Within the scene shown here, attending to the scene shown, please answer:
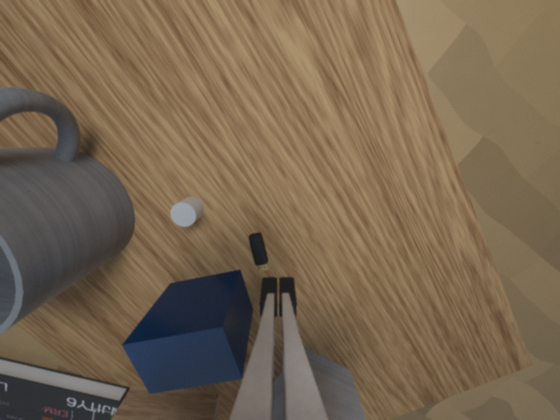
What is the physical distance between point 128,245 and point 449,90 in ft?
0.839

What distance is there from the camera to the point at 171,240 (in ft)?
0.554

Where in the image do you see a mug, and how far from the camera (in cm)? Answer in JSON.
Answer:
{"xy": [53, 211], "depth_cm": 10.6}

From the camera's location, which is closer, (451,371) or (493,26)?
(493,26)

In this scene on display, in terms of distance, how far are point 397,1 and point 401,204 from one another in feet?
0.409

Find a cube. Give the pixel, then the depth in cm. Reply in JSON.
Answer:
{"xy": [330, 389], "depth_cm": 17.6}

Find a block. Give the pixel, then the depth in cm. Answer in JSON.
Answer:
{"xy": [193, 334], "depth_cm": 12.3}

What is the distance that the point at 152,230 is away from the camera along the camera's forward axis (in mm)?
166

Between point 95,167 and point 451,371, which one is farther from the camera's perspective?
point 451,371

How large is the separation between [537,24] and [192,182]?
0.238 meters

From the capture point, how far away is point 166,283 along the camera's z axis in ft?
0.592

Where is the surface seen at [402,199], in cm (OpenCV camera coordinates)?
(9.2, -0.8, 15.9)

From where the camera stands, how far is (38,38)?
129 millimetres

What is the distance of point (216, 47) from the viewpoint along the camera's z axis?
0.130 m

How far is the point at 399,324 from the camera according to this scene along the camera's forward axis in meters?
0.194

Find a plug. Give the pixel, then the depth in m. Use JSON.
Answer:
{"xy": [258, 251], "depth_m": 0.162}

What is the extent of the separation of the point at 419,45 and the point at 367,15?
0.122ft

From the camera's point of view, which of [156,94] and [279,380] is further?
[279,380]

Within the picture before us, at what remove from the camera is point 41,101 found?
0.329 feet

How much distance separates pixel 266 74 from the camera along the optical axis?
0.135 metres

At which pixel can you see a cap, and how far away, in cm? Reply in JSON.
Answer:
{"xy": [186, 211], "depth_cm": 14.4}

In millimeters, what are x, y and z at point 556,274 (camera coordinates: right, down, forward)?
(232, 54, 179)
